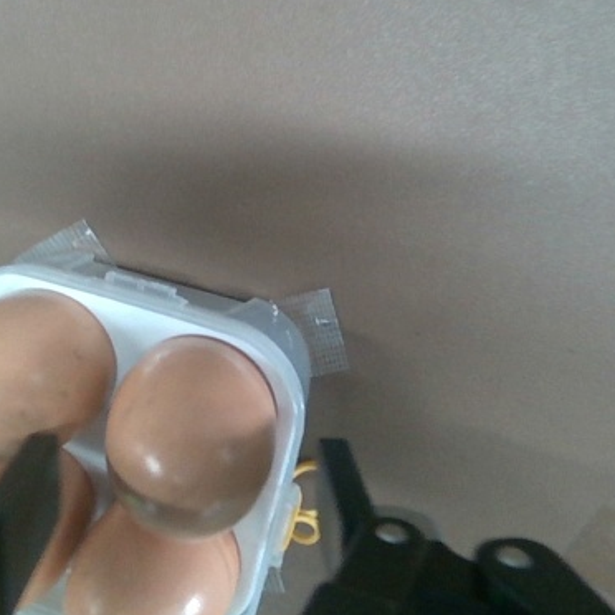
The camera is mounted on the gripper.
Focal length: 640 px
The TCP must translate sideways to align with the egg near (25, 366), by 3.9 centimeters left.
